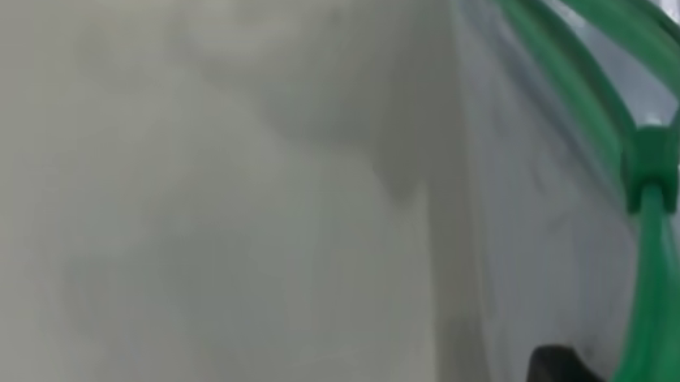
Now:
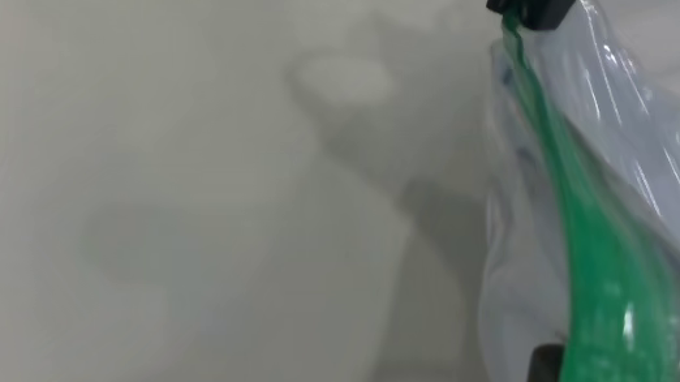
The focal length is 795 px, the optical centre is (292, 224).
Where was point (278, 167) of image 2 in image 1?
[163, 73]
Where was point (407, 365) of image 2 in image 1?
[377, 278]
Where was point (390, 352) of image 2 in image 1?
[353, 268]
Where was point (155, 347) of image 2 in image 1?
[85, 350]
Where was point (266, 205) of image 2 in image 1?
[162, 129]
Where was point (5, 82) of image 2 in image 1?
out of view
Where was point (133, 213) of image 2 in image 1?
[11, 191]
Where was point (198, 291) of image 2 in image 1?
[114, 265]
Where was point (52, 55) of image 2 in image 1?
out of view
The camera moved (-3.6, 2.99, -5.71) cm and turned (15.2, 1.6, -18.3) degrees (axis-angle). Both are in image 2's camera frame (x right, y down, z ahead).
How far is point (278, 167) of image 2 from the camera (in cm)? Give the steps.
Same point in image 1: (163, 73)
Lens distortion: small
Without the rotation = (163, 73) rotated by (-15.2, -1.6, 18.3) degrees = (163, 246)
Parallax in x = 163 - 278 = -115 px
Pixels from centre = 163 - 292 = -129 px
Depth = (focal length * move right - pixels from centre * move ahead) / parallax = (795 * (-3.6) - (-129) * (-5.71)) / (-115) = (-2862 - 736.59) / (-115) = -3598.59 / (-115) = 31.3 cm
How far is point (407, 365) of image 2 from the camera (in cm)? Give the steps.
Same point in image 1: (377, 278)
Lens distortion: small
Without the rotation = (377, 278) rotated by (-15.2, -1.6, 18.3) degrees = (302, 517)
Parallax in y = 517 - 365 = 152 px
Pixels from centre = 517 - 224 = 293 px
Depth = (focal length * move down - pixels from centre * move ahead) / parallax = (795 * 2.99 - 293 * (-5.71)) / 152 = (2377.05 - (-1673.03)) / 152 = 4050.08 / 152 = 26.6 cm
